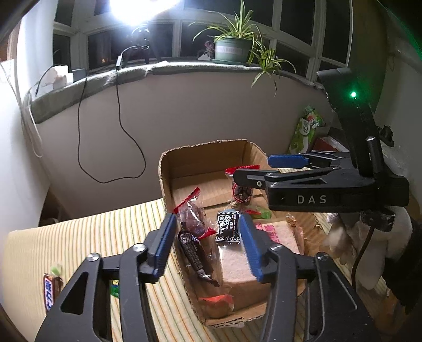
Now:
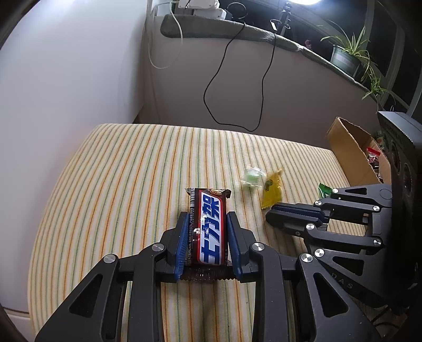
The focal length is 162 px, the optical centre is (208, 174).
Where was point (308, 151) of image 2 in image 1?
[123, 219]
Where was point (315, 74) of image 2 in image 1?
[182, 86]
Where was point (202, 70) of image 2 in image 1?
[71, 142]
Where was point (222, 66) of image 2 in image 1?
[83, 131]
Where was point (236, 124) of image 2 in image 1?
[123, 174]
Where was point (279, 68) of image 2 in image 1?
[135, 103]
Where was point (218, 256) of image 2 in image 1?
moved
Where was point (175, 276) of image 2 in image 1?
on the gripper
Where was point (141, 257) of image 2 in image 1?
on the gripper
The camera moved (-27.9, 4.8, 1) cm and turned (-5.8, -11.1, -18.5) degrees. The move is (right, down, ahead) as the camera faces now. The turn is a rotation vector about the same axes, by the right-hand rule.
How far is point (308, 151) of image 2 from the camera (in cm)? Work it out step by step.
Match in image 1: (123, 219)
Lens distortion: too large to triangulate
Depth by eye: about 24.4 cm
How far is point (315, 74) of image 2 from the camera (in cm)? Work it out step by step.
Match in image 1: (182, 86)
Lens distortion: too large to triangulate
Depth by eye: about 39.4 cm
